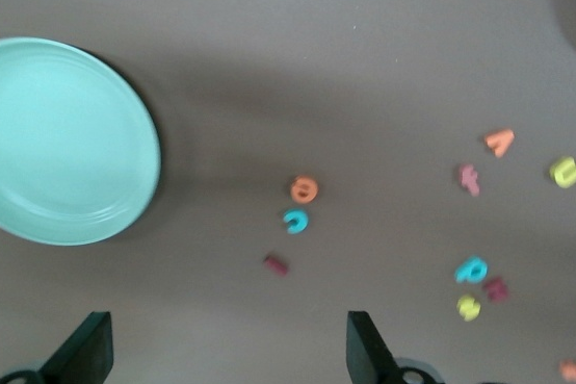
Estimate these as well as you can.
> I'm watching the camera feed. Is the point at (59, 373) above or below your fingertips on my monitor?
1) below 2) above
1)
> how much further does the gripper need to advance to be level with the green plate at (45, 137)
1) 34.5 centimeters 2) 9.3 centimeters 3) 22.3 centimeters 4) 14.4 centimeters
3)
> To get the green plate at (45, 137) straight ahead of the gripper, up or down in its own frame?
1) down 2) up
2)
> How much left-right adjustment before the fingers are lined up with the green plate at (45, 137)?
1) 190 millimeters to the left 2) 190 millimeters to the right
1)
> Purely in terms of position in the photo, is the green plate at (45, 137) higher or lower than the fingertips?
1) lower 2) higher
2)
